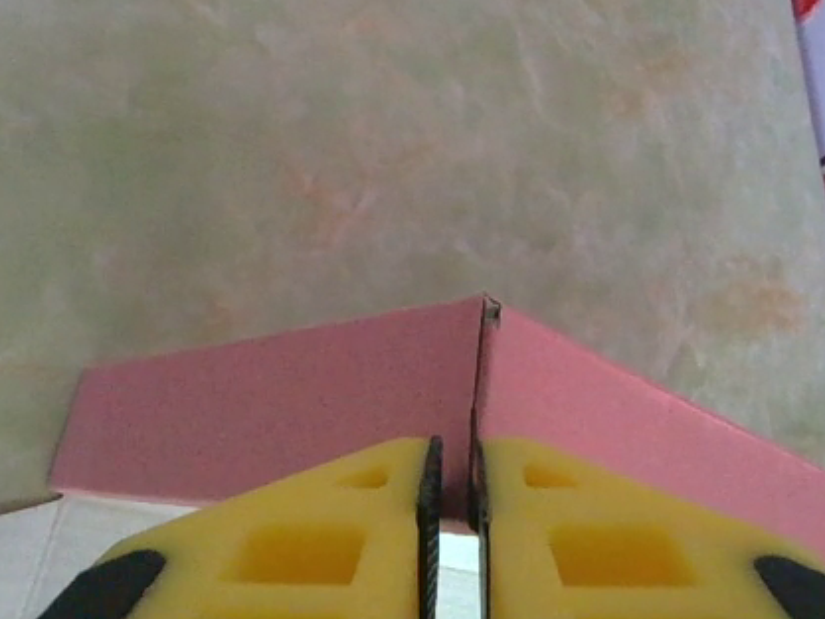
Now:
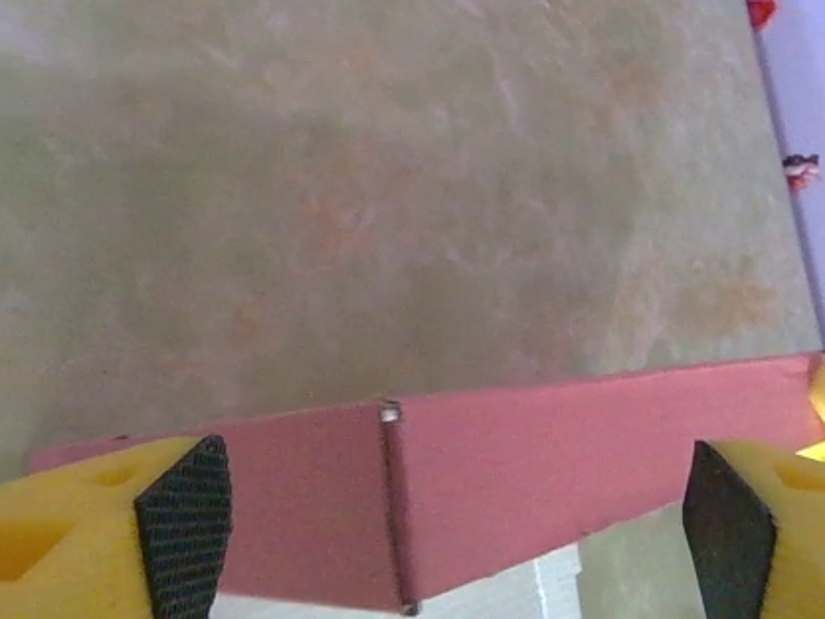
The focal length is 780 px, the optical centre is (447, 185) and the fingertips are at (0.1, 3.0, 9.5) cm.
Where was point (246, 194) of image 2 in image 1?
[227, 168]
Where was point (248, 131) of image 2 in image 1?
[233, 97]
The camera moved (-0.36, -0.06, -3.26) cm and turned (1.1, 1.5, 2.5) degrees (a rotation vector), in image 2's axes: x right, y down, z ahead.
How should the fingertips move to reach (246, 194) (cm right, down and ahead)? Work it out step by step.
Same point in image 1: (227, 168)
Lens distortion: small
With the camera's turn undone = (227, 168) rotated by (-1.1, -1.5, -2.5) degrees = (205, 193)
Parallax in x = 205 - 246 = -41 px
Pixels from centre = 205 - 447 = -242 px
Depth = (focal length * move right - pixels from centre * move ahead) / parallax = (780 * (-0.36) - (-242) * (-3.26)) / (-41) = (-280.8 - 788.92) / (-41) = -1069.72 / (-41) = 26.1 cm
Right of the camera = (x - centre x) * depth / focal length = (246 - 447) * 26.1 / 780 = -6.7 cm
Down from the camera = (y - centre y) * depth / focal length = (194 - 185) * 26.1 / 780 = 0.3 cm
Offset = (right, down, depth) - fingertips = (-6.7, 0.3, 26.1) - (0.1, 3.0, 9.5) = (-6.8, -2.7, 16.6) cm
Between the fingers? no
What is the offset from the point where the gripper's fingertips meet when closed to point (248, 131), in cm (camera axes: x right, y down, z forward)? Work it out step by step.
Same point in image 1: (233, 97)
Lens distortion: small
With the camera's turn undone = (233, 97) rotated by (-1.1, -1.5, -2.5) degrees = (208, 121)
Parallax in x = 208 - 248 = -40 px
Pixels from centre = 208 - 447 = -239 px
Depth = (focal length * move right - pixels from centre * move ahead) / parallax = (780 * (-0.36) - (-239) * (-3.26)) / (-40) = (-280.8 - 779.14) / (-40) = -1059.94 / (-40) = 26.5 cm
Right of the camera = (x - centre x) * depth / focal length = (248 - 447) * 26.5 / 780 = -6.8 cm
Down from the camera = (y - centre y) * depth / focal length = (131 - 185) * 26.5 / 780 = -1.8 cm
Offset = (right, down, depth) - fingertips = (-6.8, -1.8, 26.5) - (0.1, 3.0, 9.5) = (-6.9, -4.8, 17.0) cm
Between the fingers? no
